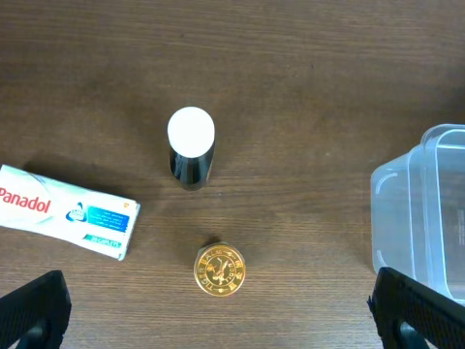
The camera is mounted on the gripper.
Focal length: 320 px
Prompt: For a robot that picked up the container at x=451, y=190, which way would it carry it to reach the white cap at x=191, y=124, left or right in the frame?
Response: left

Prompt: Compared with the container at x=451, y=190, is the white cap at x=191, y=124 closer to the camera or farther from it?
Response: closer

Prompt: Which way must the container at x=451, y=190 move to reach the gold round lid, left or right?
Response: left

Prompt: vertically in the picture, does the gold round lid go down or up to reach the container at x=451, y=190?
Response: up

Prompt: Tell me whether the white cap at x=191, y=124 needs to go down or up in the image to reach the gold round lid.
Response: down

